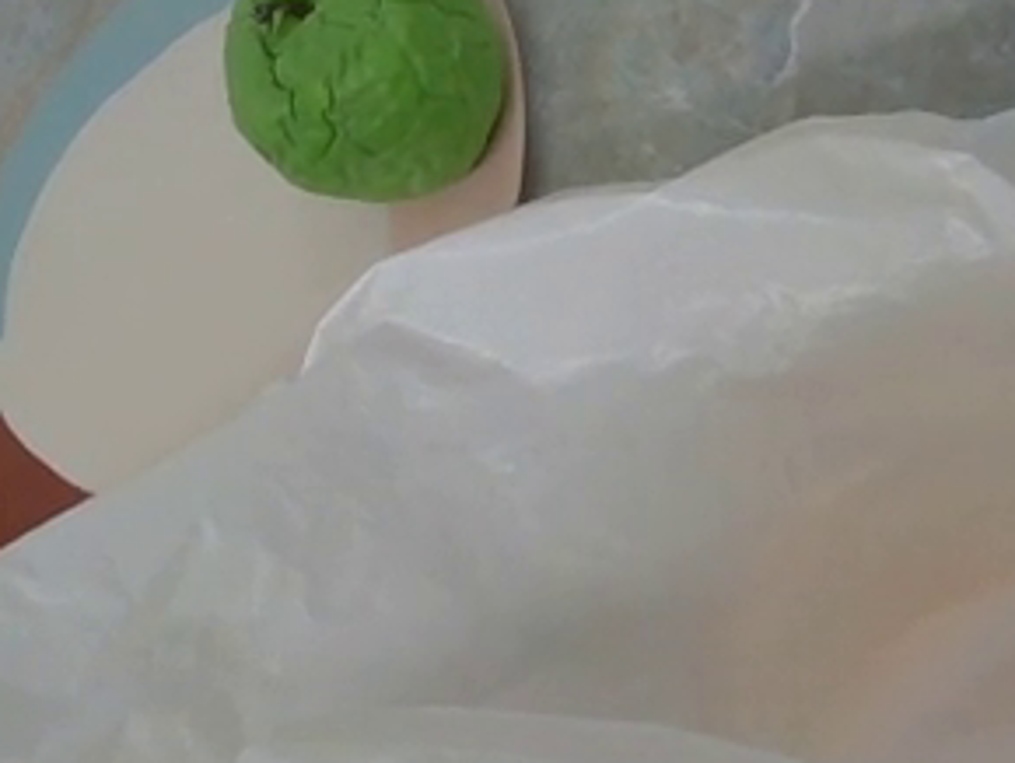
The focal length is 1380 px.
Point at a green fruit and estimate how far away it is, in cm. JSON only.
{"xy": [365, 50], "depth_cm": 32.0}
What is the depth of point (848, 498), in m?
0.232
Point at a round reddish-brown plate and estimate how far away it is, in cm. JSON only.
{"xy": [131, 292], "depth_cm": 44.1}
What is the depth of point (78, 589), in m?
0.228
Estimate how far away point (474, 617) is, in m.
0.233
